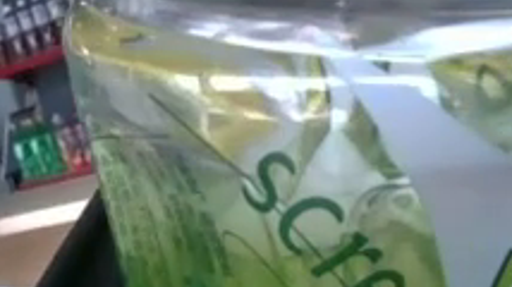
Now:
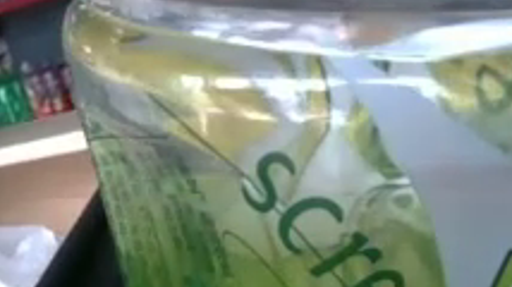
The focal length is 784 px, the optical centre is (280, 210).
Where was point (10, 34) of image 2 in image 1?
[41, 85]
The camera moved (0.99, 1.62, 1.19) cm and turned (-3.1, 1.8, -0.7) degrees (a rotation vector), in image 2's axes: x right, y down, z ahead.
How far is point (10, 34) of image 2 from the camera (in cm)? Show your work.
Match in image 1: (41, 85)
Lens distortion: small
Without the rotation = (41, 85) rotated by (3.1, -1.8, 0.7) degrees = (13, 36)
Shift in x = 13 - 10 = 3 px, too small to triangulate
Depth ~ 289.3 cm
